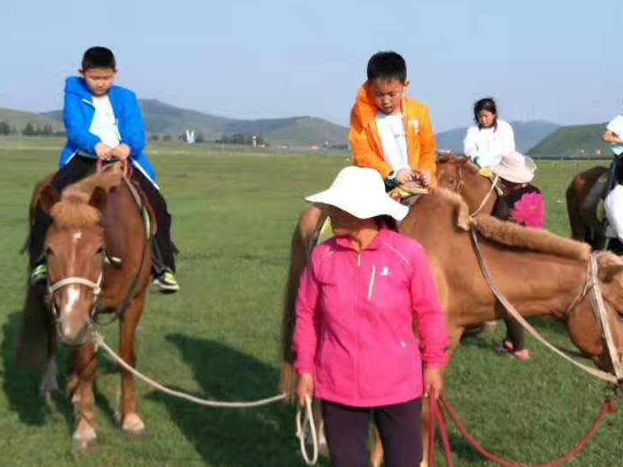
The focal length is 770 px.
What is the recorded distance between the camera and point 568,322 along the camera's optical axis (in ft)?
16.8

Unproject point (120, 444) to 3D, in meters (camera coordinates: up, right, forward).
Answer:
(-1.76, -1.58, 6.79)

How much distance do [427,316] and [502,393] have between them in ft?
11.9

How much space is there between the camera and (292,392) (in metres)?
5.59

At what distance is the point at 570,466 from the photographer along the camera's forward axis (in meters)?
6.02

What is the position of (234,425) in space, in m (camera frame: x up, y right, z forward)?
(-1.72, -0.67, 7.17)

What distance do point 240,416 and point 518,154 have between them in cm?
458

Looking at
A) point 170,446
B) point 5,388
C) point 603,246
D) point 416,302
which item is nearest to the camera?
point 416,302

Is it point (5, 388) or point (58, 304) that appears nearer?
point (58, 304)

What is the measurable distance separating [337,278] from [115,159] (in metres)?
3.52

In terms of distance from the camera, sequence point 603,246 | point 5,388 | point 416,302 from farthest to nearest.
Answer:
point 603,246, point 5,388, point 416,302

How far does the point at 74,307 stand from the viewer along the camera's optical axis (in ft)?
18.1

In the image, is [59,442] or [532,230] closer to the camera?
[532,230]

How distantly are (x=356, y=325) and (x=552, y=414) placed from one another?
3568mm

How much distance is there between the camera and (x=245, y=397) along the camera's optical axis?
802cm

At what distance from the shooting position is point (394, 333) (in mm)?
4405

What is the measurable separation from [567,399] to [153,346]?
5117 millimetres

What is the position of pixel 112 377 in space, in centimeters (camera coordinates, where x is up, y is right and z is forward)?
(-153, -211, 865)

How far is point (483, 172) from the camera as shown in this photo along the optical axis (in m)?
9.09

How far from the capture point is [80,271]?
5595 mm

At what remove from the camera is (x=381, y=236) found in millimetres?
4432

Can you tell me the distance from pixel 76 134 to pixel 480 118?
5585mm
